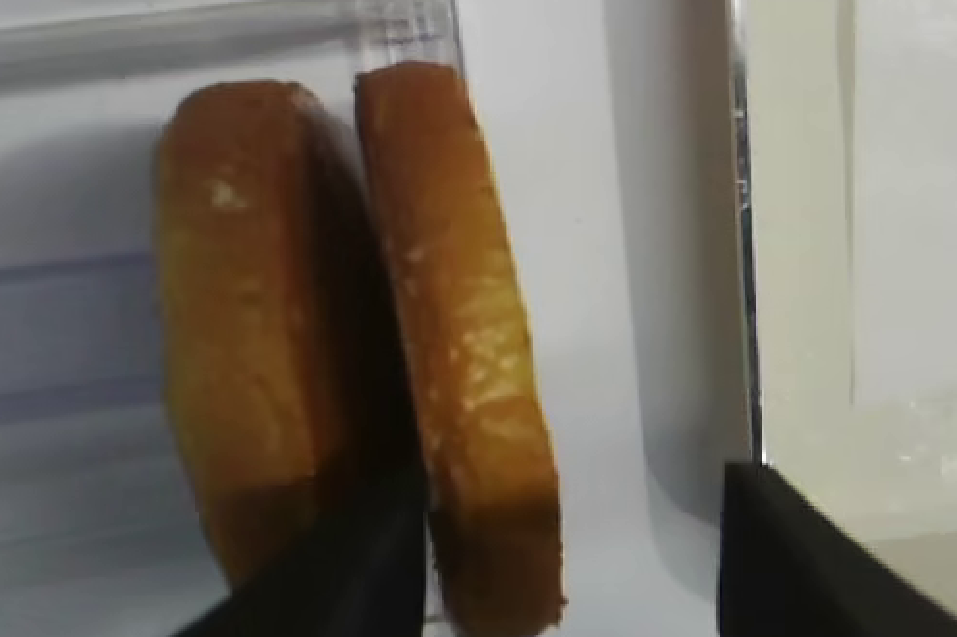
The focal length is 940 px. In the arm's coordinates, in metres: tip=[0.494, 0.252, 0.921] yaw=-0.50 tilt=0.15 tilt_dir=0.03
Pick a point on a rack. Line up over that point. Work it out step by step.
Rack: at (205, 39)
Spot straight below the gripper: (575, 517)
Error right in the image: about -0.062 m
Error up in the image: about 0.059 m
Image right, in the arm's axes = (cos(yaw), sin(yaw)) = (cos(-0.50), sin(-0.50)) = (0.878, -0.479)
Image up, in the arm's axes = (-sin(yaw), cos(yaw)) = (0.479, 0.878)
Move = error right * image right + error up * image up = -0.062 * (0.878, -0.479) + 0.059 * (0.479, 0.878) = (-0.026, 0.082) m
Goal = tip + move = (0.494, 0.252) + (-0.026, 0.082) = (0.468, 0.334) m
Distance to move = sqrt((-0.026)^2 + 0.082^2) = 0.086 m
Lined up before the move (within 0.02 m)? 0.086 >= 0.02, so no
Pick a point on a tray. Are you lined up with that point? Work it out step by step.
Tray: at (801, 184)
Spot straight below the gripper: (575, 517)
Error right in the image: about 0.068 m
Error up in the image: about 0.027 m
Image right, in the arm's axes = (cos(yaw), sin(yaw)) = (cos(-0.50), sin(-0.50)) = (0.878, -0.479)
Image up, in the arm's axes = (-sin(yaw), cos(yaw)) = (0.479, 0.878)
Move = error right * image right + error up * image up = 0.068 * (0.878, -0.479) + 0.027 * (0.479, 0.878) = (0.073, -0.009) m
Goal = tip + move = (0.494, 0.252) + (0.073, -0.009) = (0.567, 0.243) m
Distance to move = sqrt(0.073^2 + (-0.009)^2) = 0.074 m
Lined up (within 0.02 m)? 0.074 >= 0.02, so no
